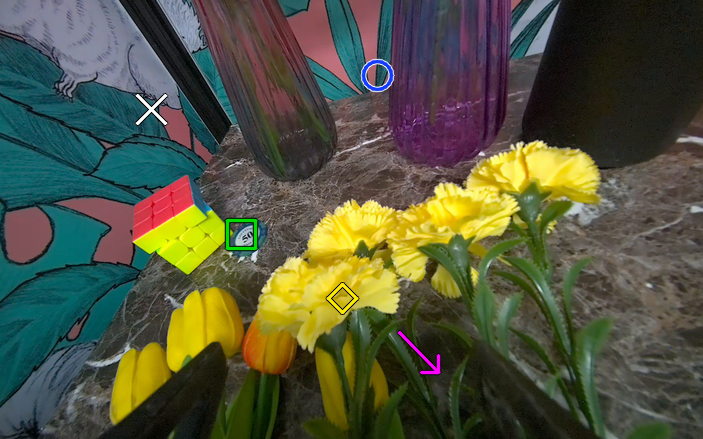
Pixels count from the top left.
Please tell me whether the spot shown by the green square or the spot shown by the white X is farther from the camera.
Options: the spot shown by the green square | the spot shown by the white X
the spot shown by the white X
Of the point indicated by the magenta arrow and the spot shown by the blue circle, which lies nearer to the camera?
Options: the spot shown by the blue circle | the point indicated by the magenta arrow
the point indicated by the magenta arrow
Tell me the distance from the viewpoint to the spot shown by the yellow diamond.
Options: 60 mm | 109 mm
109 mm
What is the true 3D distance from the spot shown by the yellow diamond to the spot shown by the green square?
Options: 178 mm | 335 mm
178 mm
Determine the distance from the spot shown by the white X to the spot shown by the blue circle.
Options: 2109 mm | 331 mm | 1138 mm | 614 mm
331 mm
